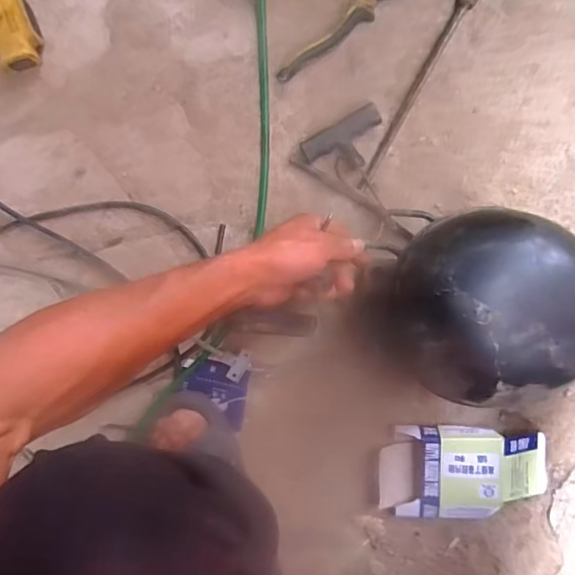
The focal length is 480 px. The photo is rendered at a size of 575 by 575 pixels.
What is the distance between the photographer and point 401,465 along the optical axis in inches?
22.14

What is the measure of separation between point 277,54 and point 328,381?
39.8cm

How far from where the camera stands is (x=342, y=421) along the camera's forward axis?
616mm

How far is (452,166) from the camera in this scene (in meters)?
0.58

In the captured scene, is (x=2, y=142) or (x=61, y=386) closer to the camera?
(x=61, y=386)

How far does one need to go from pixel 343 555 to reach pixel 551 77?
62.0 cm

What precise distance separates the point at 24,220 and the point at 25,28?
201 mm

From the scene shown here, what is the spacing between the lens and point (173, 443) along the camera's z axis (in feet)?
1.85

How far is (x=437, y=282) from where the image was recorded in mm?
398

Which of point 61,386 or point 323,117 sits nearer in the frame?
point 61,386

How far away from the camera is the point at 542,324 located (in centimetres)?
37.7

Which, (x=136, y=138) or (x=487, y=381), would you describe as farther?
(x=136, y=138)

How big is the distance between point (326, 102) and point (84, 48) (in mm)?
283

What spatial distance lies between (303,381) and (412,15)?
0.45 meters

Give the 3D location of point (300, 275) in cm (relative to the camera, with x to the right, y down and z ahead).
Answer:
(1.2, -1.0, 45.0)

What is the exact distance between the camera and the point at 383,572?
1.871ft

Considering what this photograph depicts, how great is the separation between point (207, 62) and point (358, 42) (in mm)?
178

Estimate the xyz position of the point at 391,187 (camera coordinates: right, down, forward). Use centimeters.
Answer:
(12.3, -11.7, 58.3)

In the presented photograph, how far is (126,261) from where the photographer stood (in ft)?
1.94

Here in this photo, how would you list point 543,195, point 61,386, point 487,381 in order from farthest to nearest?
point 543,195 → point 487,381 → point 61,386

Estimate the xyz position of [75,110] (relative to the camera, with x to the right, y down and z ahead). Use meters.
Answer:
(-0.244, -0.202, 0.572)

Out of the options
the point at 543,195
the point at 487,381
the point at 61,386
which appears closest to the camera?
the point at 61,386

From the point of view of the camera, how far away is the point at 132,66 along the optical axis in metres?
0.57
